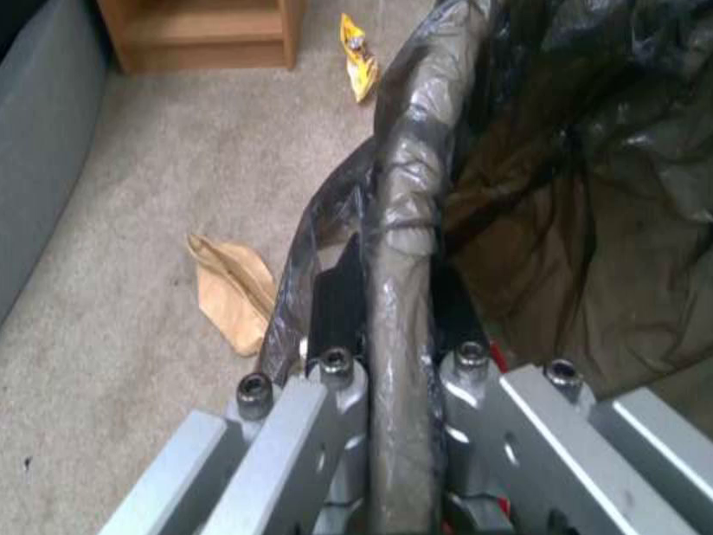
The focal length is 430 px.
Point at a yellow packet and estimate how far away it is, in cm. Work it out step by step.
Location: (362, 67)
Edges: (349, 17), (368, 91)
Apparent span = √((368 − 349)² + (91 − 17)²) = 76 px
Physical span ≈ 16.4 cm
Distance from the camera = focal length × physical span / apparent span = 430 × 16.4 / 76 = 92.8 cm
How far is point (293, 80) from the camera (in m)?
0.91
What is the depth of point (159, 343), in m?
0.61
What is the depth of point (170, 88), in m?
0.91
